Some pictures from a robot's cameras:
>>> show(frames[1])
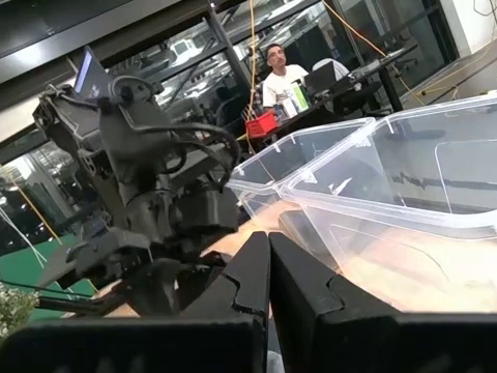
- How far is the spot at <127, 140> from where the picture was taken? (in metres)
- 0.3 meters.
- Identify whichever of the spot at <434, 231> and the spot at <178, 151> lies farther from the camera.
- The spot at <178, 151>.
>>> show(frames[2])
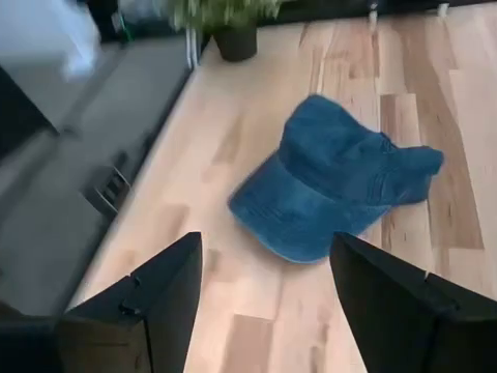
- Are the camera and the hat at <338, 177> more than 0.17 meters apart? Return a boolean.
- True
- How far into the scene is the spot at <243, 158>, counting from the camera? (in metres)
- 0.5 meters.
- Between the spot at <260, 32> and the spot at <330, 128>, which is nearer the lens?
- The spot at <330, 128>.
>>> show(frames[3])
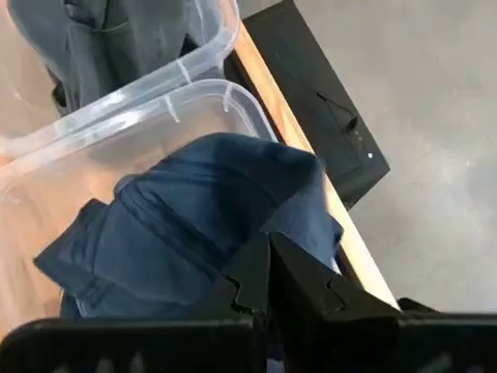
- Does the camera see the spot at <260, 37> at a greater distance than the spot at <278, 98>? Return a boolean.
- True
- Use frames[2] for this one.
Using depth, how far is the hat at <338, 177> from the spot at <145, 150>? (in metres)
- 0.3 meters.
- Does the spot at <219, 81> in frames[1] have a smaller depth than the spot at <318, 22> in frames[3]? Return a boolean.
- False
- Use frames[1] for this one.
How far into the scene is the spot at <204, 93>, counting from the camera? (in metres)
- 3.7 meters.
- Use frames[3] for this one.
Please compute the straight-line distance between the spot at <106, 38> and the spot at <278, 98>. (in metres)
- 0.2 meters.
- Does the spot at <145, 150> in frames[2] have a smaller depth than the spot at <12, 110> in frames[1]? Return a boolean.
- True
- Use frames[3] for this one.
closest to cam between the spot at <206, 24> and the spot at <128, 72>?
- The spot at <206, 24>.
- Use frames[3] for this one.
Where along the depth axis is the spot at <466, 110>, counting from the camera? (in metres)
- 1.2 meters.
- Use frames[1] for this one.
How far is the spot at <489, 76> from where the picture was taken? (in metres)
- 3.5 meters.
